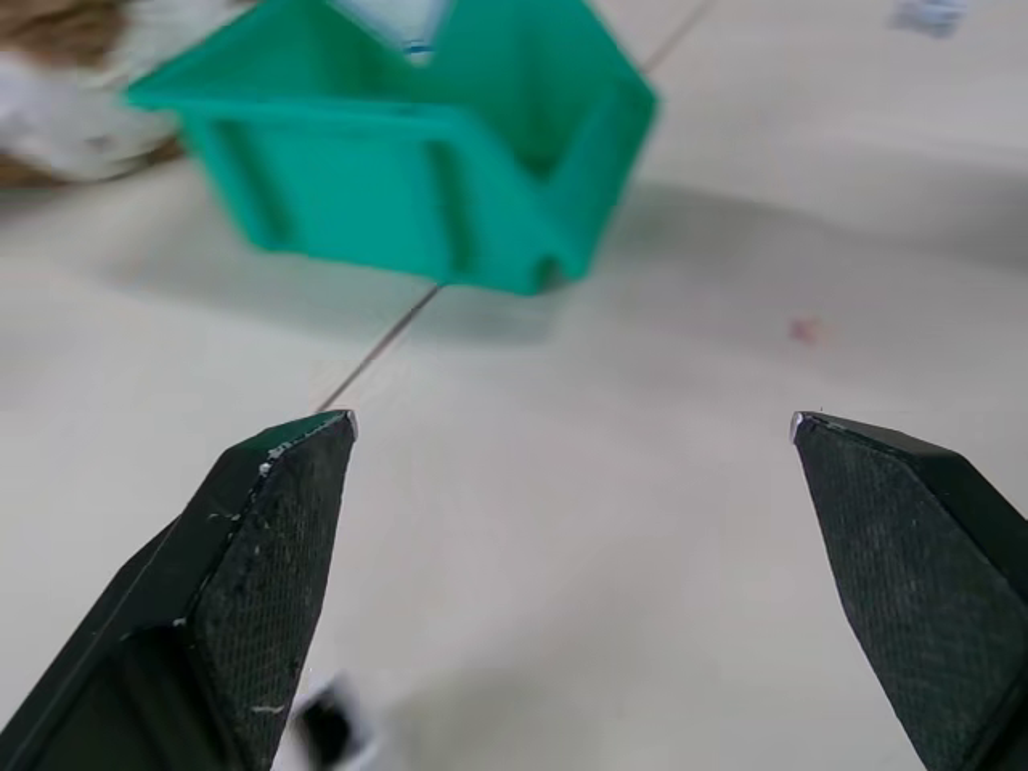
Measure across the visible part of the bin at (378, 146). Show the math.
Physical size ≈ 18.7 cm
Endpoints: (190, 146), (640, 146)
Size in the image = 640 − 190 = 450 px
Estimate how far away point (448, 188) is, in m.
0.23
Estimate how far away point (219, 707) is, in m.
0.06
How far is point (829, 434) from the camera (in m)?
0.09
